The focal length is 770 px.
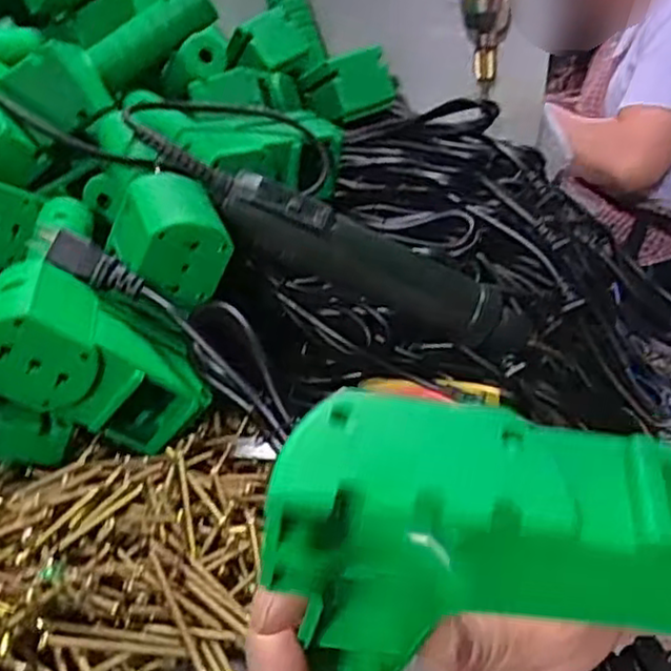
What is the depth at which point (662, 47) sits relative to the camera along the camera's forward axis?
1.153 m

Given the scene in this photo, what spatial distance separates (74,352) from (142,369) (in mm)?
36

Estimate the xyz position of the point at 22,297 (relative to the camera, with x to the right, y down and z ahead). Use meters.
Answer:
(-0.147, -0.018, 0.361)

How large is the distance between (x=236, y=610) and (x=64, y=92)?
0.349 meters

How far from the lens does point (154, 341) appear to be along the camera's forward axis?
0.415m

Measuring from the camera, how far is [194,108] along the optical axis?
51.3cm

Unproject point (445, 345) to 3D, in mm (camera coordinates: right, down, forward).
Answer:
(76, 7, 529)

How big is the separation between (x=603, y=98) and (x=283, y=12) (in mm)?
757

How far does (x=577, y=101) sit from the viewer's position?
1.301 m

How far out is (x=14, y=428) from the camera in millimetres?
380

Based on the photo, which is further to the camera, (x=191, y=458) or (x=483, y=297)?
(x=483, y=297)

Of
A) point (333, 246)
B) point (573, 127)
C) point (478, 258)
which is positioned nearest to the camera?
point (333, 246)

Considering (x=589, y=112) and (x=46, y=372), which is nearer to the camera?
(x=46, y=372)

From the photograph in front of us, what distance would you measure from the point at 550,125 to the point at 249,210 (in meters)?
0.412

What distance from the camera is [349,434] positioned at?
0.145 metres

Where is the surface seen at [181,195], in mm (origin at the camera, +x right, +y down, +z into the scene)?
(-84, -77, 422)

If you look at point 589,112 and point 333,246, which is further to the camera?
point 589,112

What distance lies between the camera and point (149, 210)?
1.352 ft

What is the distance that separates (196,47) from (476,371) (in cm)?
30.7

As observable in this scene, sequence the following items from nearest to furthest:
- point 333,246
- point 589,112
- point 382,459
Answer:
1. point 382,459
2. point 333,246
3. point 589,112

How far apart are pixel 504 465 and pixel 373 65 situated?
577mm

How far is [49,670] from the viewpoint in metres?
0.289

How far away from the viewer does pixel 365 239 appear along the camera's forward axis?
472 millimetres
